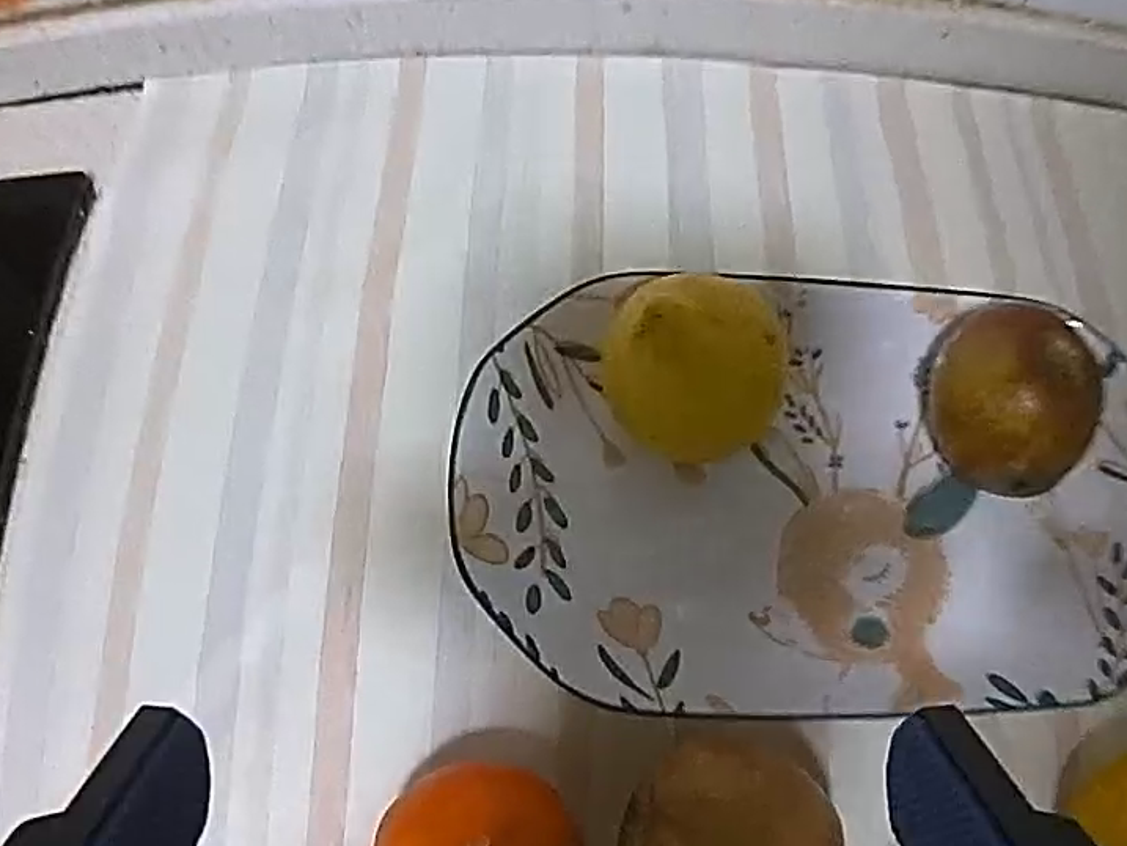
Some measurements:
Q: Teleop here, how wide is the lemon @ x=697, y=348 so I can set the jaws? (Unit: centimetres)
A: 5.9 cm
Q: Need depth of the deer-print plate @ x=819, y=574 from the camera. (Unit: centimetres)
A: 32.0 cm
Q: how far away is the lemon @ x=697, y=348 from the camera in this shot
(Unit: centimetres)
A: 28.7 cm
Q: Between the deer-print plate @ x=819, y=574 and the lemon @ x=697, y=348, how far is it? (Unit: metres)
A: 0.094 m
